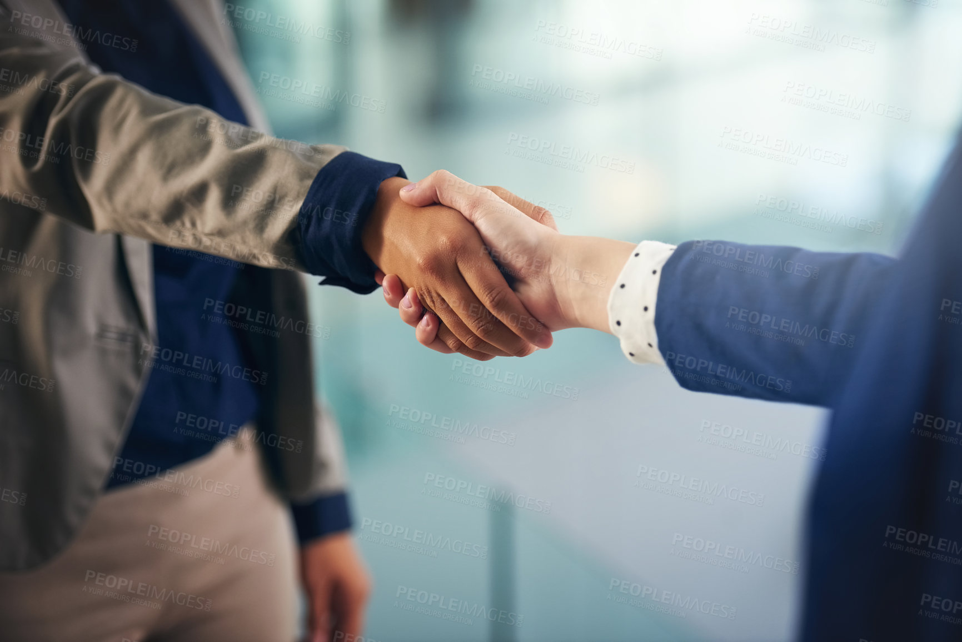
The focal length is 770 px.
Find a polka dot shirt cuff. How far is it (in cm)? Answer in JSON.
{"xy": [639, 302], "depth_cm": 57.6}
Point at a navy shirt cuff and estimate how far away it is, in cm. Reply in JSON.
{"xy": [342, 219], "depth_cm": 55.9}
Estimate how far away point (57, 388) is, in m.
0.619
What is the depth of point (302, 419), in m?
0.813
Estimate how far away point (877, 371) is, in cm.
42.2
